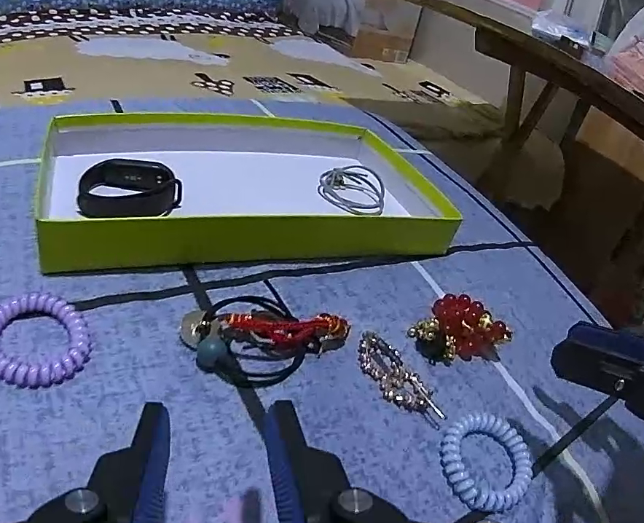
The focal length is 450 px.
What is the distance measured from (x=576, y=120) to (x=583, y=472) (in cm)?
127.5

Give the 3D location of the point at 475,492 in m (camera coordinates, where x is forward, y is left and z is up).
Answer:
(0.173, -0.073, -0.098)

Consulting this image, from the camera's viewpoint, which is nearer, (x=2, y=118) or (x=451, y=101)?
(x=2, y=118)

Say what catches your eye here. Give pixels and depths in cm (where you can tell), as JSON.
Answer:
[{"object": "green box", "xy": [243, 242], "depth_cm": 24.4}, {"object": "black wristband", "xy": [131, 187]}]

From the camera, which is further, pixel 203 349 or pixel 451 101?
pixel 451 101

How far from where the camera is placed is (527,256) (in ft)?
1.27

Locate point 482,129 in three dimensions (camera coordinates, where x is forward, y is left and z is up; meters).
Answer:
(0.960, -0.381, 0.302)

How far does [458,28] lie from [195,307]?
1493 millimetres

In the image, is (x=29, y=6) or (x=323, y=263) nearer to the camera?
(x=323, y=263)

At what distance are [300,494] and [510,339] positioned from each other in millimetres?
207

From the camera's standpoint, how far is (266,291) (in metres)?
0.24

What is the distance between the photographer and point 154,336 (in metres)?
0.19

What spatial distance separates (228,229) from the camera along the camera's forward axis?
23.4 cm

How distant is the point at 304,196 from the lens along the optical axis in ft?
1.11

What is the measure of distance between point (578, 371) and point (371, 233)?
5.98 inches

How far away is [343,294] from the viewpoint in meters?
0.26

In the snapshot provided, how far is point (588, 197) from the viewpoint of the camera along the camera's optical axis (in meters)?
1.17

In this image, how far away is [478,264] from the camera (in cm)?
33.9
